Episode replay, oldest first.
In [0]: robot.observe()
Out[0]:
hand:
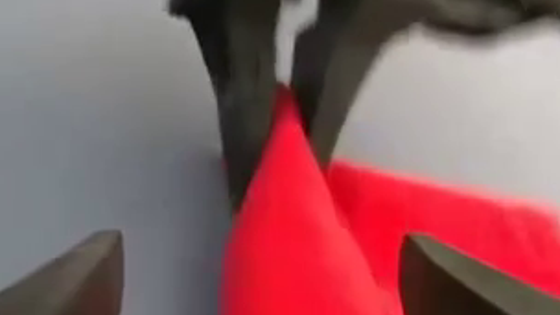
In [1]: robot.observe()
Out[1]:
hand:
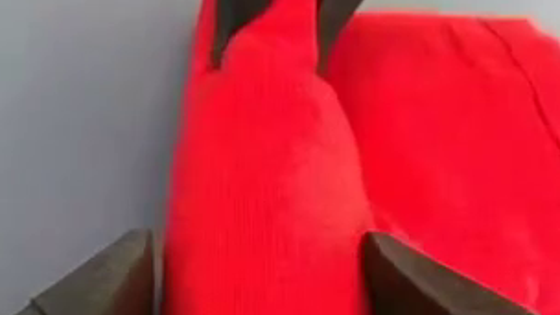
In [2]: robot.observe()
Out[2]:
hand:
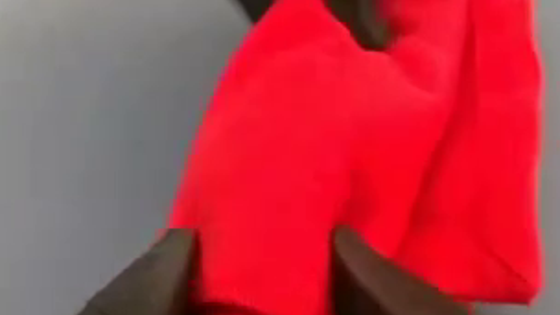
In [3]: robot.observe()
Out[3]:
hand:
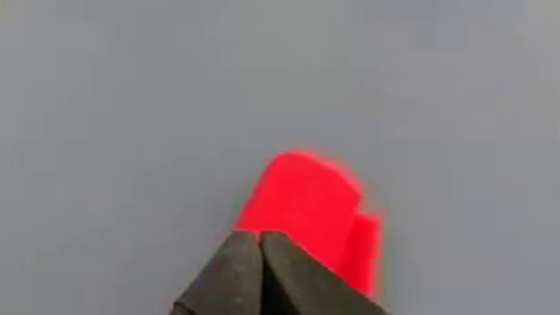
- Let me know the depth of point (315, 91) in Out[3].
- 35.0 cm
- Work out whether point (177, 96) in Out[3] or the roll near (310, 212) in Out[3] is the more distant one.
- point (177, 96) in Out[3]
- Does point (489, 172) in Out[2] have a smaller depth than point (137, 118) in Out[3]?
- yep
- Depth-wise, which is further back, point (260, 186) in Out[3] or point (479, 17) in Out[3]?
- point (479, 17) in Out[3]
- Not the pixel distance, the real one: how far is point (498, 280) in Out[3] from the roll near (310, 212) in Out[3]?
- 9.3 cm
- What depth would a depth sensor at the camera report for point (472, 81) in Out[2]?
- 13.0 cm
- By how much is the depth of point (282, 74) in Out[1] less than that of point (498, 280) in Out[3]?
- 16.0 cm
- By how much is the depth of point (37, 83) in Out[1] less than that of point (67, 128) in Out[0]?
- 5.7 cm
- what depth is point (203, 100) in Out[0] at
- 24.8 cm
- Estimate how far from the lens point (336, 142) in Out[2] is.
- 10.7 cm
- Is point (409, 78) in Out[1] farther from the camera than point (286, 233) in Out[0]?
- yep
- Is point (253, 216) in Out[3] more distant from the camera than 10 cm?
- yep
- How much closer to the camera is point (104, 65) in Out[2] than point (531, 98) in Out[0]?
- 29.3 cm
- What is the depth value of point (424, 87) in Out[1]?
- 17.0 cm
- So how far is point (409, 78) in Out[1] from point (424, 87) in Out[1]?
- 0.5 cm
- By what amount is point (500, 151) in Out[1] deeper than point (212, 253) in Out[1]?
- 7.0 cm
